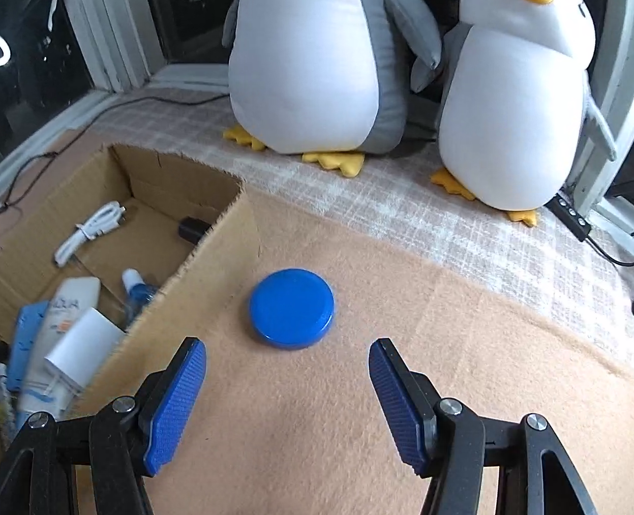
Range to the box seen at (203, 274) in meters? Answer in JSON.
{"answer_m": 0.148}
Are the camera and the round blue lid seen at (290, 307) separated by more than 0.3 meters? Answer in JSON.
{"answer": false}
Camera distance of pixel (94, 327) in meters? Answer in JSON.
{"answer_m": 0.142}
